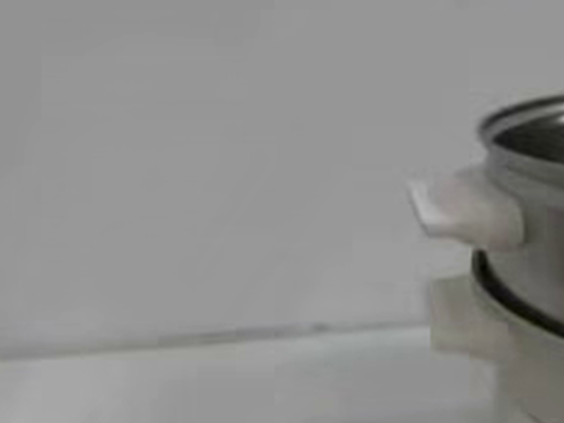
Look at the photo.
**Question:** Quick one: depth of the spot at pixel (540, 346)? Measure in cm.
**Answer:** 34.2 cm.

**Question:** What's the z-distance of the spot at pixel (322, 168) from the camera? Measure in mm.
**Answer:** 678 mm.

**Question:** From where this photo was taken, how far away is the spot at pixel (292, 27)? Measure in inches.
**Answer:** 25.6 in.

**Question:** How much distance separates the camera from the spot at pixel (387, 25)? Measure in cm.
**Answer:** 64.8 cm.

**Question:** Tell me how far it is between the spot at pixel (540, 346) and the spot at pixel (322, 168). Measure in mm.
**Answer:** 358 mm.

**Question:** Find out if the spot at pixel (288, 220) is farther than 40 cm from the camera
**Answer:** Yes.

